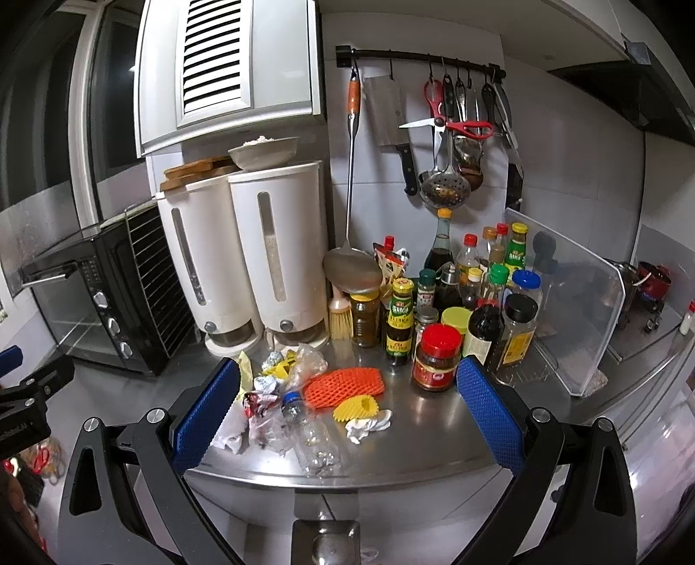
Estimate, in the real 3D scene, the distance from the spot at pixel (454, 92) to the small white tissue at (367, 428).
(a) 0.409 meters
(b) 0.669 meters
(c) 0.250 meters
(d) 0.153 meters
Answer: b
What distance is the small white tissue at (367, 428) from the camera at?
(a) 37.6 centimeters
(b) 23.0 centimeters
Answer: a
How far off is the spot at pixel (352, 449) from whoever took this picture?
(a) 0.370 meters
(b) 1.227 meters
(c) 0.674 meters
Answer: a
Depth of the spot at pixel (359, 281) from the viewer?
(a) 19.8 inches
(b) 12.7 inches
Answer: a
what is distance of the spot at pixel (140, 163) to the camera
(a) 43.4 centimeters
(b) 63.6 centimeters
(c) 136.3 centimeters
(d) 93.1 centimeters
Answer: b
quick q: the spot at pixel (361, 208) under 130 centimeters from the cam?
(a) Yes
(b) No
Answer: a
